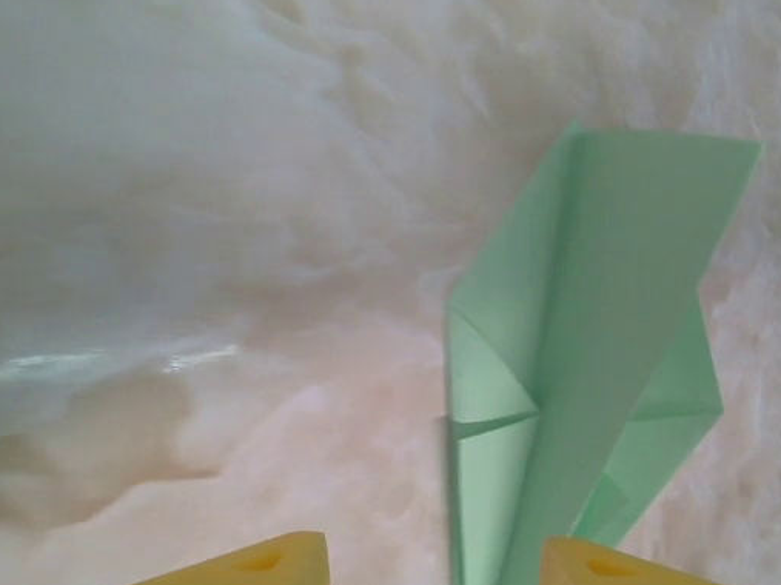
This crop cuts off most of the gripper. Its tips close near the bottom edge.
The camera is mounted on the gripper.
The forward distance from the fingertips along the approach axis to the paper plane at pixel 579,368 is one hundred ten millimetres.
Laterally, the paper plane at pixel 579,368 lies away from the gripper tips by forty-eight millimetres right.
